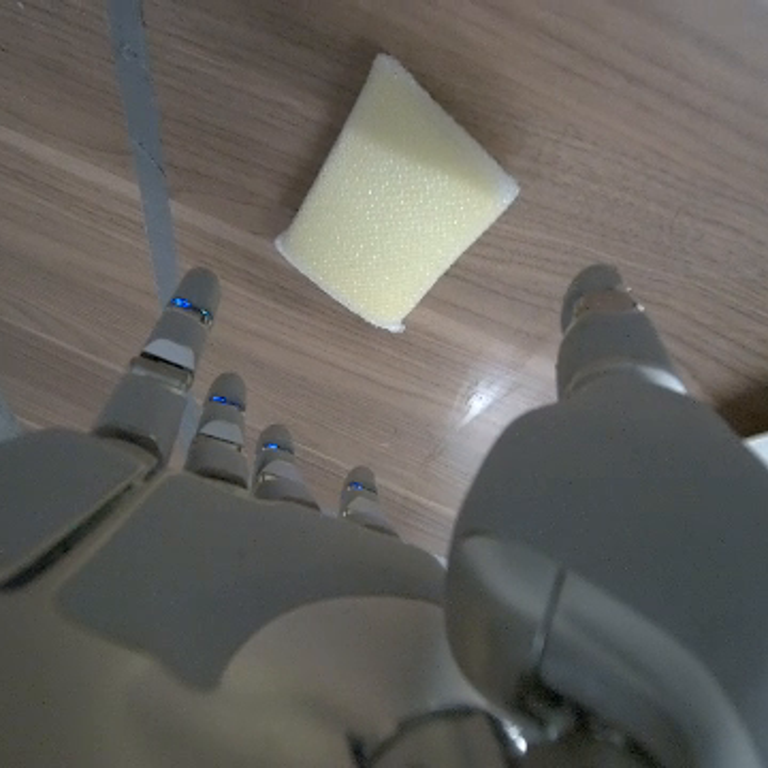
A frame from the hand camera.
* **the pale yellow sponge distance to camera (m):** 0.200
* **the pale yellow sponge tip-to-tip length (m):** 0.098
